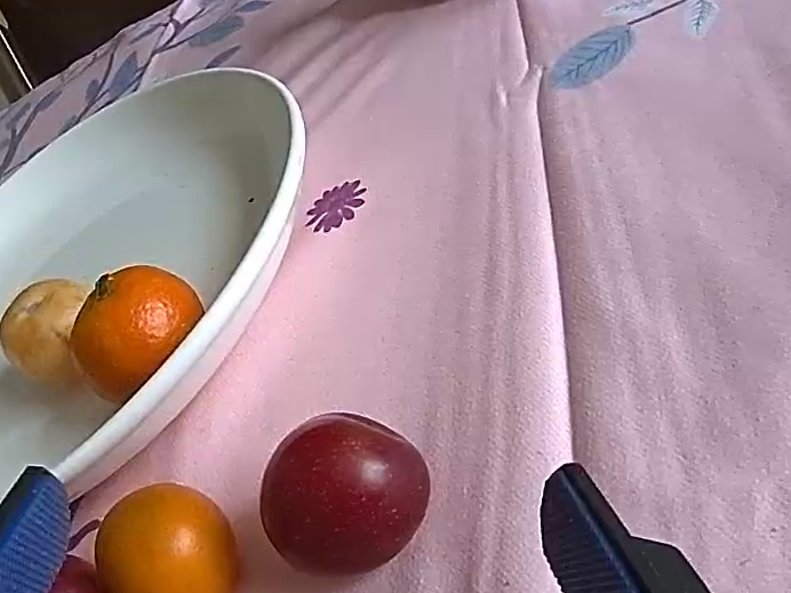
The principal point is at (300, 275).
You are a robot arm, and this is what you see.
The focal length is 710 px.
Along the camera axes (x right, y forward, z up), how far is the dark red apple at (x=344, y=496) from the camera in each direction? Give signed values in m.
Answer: 0.008, 0.144, -0.044
